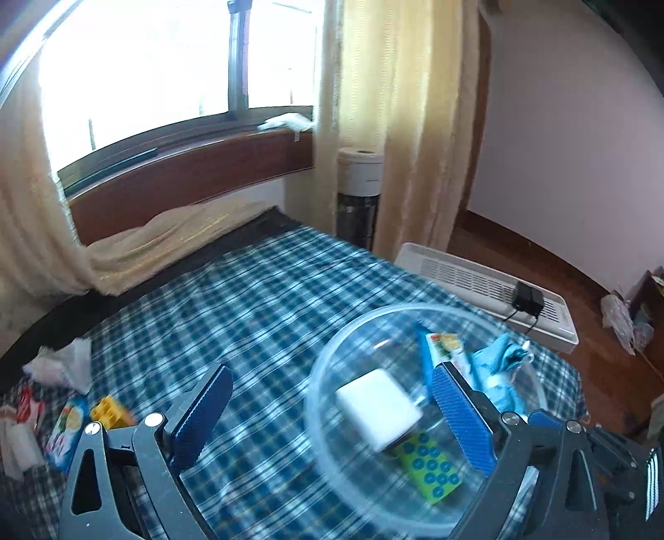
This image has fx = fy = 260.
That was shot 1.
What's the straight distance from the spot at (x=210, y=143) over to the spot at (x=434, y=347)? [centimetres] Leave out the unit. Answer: 50.0
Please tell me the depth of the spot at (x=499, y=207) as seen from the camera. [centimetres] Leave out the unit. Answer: 200.3
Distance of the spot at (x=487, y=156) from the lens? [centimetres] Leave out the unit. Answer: 181.7
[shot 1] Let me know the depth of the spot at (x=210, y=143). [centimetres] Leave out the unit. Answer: 38.9
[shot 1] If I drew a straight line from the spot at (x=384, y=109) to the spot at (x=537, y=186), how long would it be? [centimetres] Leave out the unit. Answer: 210.2
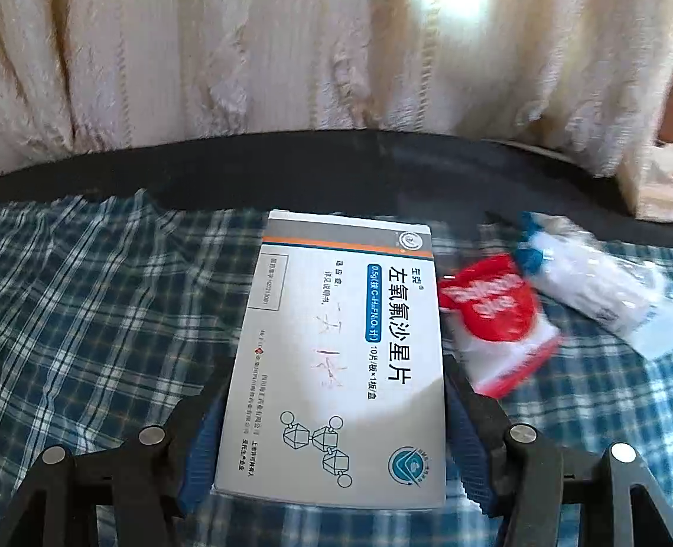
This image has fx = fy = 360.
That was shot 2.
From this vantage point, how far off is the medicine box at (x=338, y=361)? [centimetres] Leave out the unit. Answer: 10.4
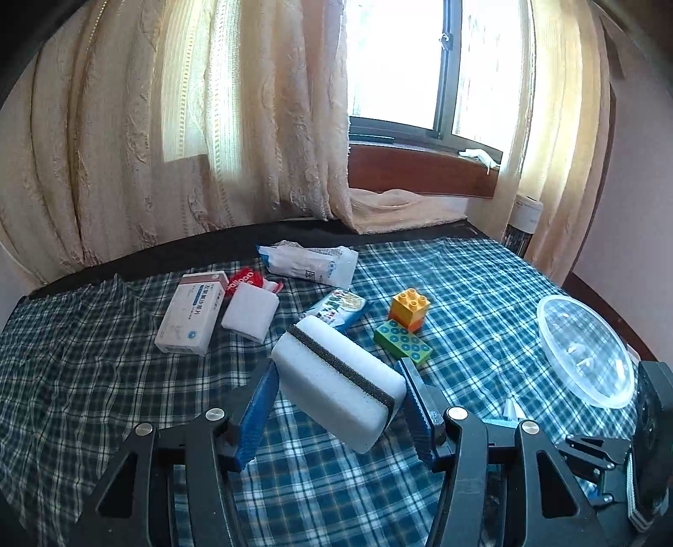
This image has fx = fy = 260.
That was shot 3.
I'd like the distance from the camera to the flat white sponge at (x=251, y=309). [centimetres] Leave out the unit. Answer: 25.3
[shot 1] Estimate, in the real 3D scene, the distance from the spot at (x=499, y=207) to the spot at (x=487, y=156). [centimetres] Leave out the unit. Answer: 50.7
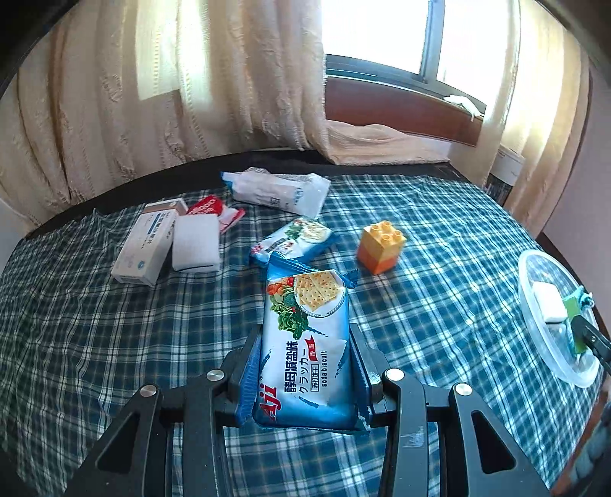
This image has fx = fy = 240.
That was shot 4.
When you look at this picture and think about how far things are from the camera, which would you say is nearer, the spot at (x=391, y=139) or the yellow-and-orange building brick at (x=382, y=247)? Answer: yellow-and-orange building brick at (x=382, y=247)
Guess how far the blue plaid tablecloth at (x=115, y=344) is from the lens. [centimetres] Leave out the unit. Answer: 15.7
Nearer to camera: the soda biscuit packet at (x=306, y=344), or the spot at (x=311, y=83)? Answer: soda biscuit packet at (x=306, y=344)
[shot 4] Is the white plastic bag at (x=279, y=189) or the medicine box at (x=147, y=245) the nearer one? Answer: medicine box
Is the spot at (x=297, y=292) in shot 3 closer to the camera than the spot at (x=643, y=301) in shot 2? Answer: No
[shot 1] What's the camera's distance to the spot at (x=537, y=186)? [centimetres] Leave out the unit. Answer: 161.4
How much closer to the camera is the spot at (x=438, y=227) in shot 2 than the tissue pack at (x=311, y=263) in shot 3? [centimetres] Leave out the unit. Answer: 8.7
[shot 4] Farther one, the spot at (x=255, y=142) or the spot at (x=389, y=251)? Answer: spot at (x=255, y=142)
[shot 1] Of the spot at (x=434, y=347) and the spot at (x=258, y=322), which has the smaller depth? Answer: spot at (x=434, y=347)
